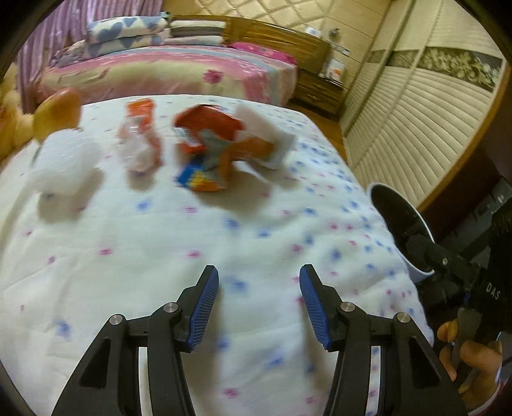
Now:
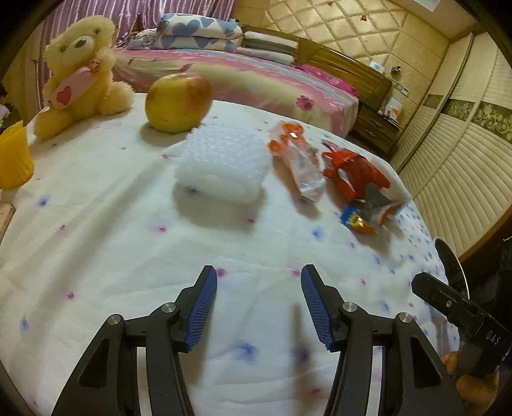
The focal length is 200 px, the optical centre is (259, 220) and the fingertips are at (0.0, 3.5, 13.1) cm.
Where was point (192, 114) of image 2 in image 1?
[56, 128]
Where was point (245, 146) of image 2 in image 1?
[71, 145]
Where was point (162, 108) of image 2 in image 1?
[40, 130]
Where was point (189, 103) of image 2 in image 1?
[53, 119]
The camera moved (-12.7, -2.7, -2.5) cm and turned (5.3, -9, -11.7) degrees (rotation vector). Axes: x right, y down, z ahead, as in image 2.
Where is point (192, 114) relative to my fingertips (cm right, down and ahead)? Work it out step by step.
Same point in image 1: (56, 128)
Lens distortion: too large to triangulate
Depth by eye ~ 22.0 cm
Right of the camera ~ -8.7 cm
Down from the camera ~ -13.6 cm
Offset = (right, down, depth) - fingertips = (-8.7, -13.6, 22.0) - (0.0, 3.5, 13.1) = (-8.7, -17.1, 8.9) cm
Would the fingertips close on that exact spot? no
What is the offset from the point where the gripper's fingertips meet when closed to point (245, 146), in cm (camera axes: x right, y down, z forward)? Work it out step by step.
Same point in image 1: (71, 145)
Lens distortion: too large to triangulate
Depth by eye ~ 17.0 cm
Right of the camera ~ -1.3 cm
Down from the camera ~ -6.6 cm
Offset = (right, down, depth) - fingertips = (-1.3, -6.6, 17.0) - (0.0, 3.5, 13.1) = (-1.3, -10.1, 3.9) cm
Would the fingertips close on that exact spot? no
